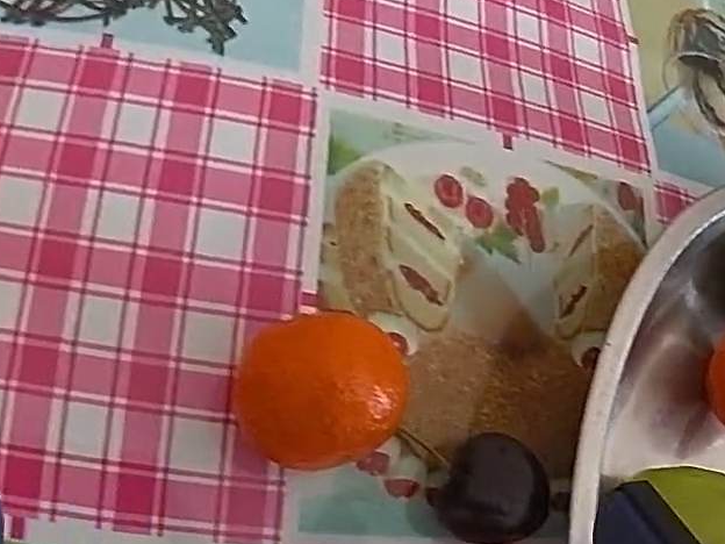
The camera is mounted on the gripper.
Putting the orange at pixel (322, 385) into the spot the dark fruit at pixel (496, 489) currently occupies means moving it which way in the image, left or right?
Right

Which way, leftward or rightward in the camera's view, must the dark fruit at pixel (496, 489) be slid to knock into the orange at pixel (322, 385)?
Leftward

